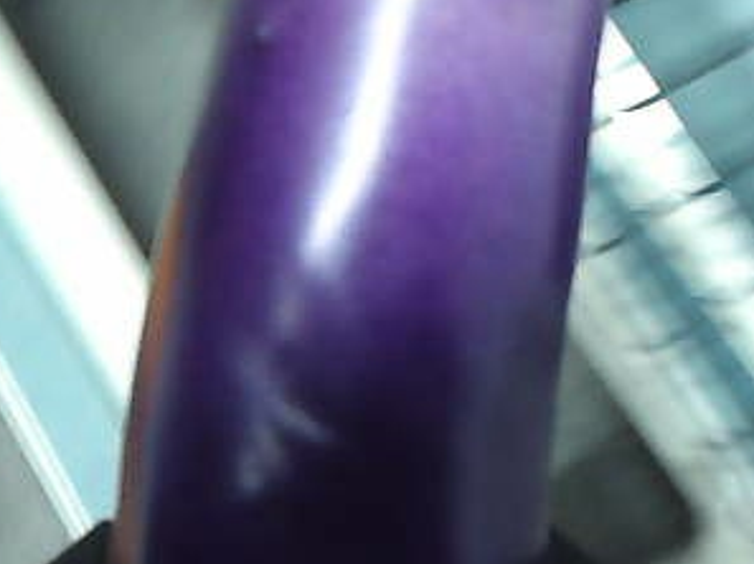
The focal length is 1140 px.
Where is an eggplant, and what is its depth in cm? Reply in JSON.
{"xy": [361, 303], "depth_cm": 7.9}
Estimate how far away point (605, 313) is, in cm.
31.7
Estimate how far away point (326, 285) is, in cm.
7.9
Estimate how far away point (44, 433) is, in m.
0.28
